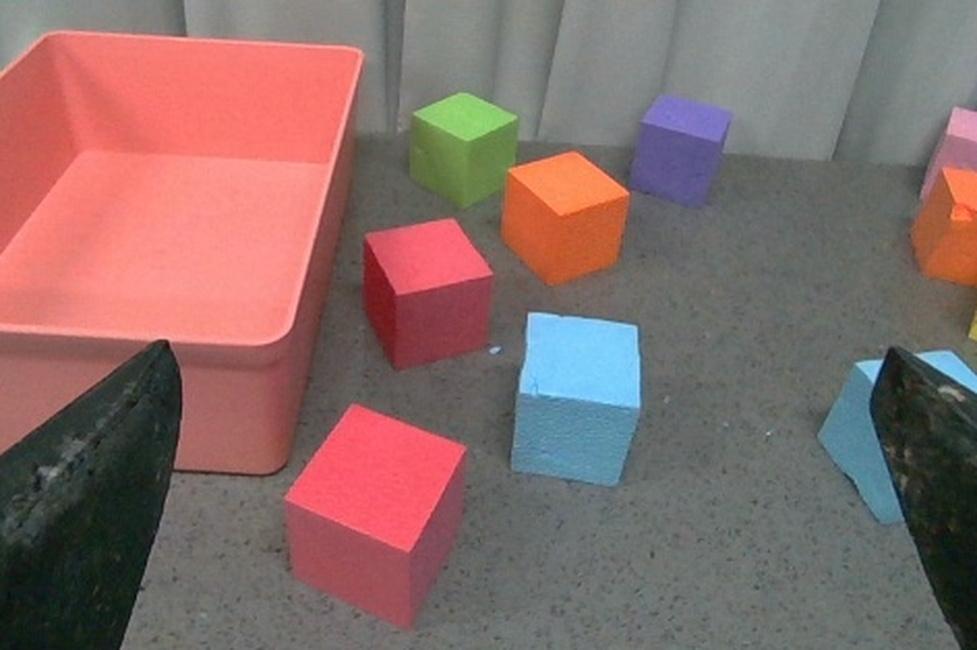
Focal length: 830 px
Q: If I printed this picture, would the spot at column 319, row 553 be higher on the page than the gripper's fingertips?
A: No.
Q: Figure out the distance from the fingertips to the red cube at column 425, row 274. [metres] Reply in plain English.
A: The gap from the gripper tips to the red cube at column 425, row 274 is around 0.374 metres.
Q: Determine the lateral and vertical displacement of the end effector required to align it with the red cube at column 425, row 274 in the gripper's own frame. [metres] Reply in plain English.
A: In the end effector's frame, pointing the fingers straight at the red cube at column 425, row 274 calls for a shift of 0.019 metres left and 0.193 metres down.
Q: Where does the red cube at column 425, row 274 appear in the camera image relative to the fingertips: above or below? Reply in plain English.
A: The red cube at column 425, row 274 appears above the fingertips in the camera image.
